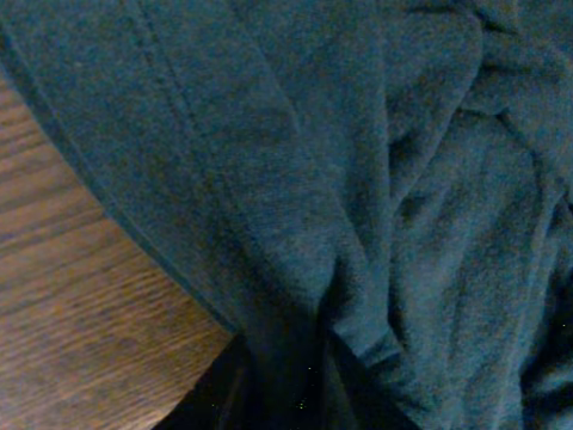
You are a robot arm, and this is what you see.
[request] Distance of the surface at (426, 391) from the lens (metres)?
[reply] about 0.105 m
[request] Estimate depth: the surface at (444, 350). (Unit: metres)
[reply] about 0.107 m
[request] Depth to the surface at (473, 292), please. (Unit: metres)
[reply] about 0.109 m
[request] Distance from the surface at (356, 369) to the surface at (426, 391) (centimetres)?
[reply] about 4.3 cm
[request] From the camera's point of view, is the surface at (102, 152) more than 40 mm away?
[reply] yes
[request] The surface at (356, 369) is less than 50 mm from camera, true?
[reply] no
